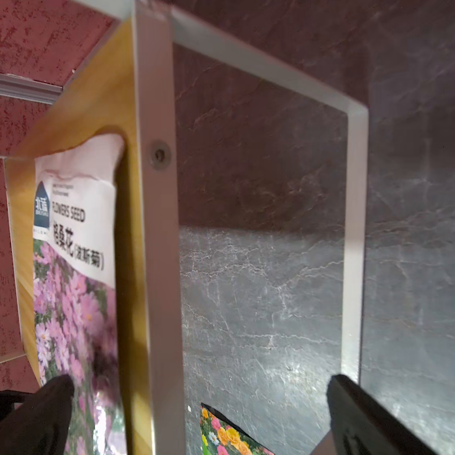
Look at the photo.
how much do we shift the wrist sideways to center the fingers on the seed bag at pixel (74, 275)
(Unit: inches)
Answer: Left by 1.9 in.
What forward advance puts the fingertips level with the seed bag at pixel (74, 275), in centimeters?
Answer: 2.8 cm.
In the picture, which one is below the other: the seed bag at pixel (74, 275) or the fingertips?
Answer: The fingertips.
